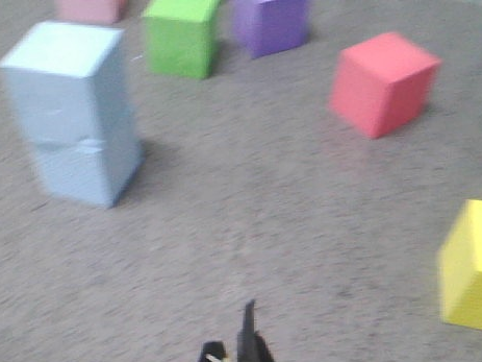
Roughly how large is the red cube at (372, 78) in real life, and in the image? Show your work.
Real size ≈ 9.3 cm
Edge pixels: (339, 58), (421, 108)
Apparent size = √((421 − 339)² + (108 − 58)²) = 96 px
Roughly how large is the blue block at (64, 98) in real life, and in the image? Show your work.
Real size ≈ 8.6 cm
Edge pixels: (57, 22), (69, 144)
Apparent size = √((69 − 57)² + (144 − 22)²) = 123 px
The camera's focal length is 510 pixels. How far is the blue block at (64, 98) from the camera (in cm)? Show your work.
Distance = focal length × real size / apparent size = 510 × 8.6 / 123 = 35.7 cm
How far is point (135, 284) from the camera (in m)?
0.369
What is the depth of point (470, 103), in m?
0.519
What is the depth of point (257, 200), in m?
0.425
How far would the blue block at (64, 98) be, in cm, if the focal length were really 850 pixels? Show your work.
Distance = focal length × real size / apparent size = 850 × 8.6 / 123 = 59.4 cm
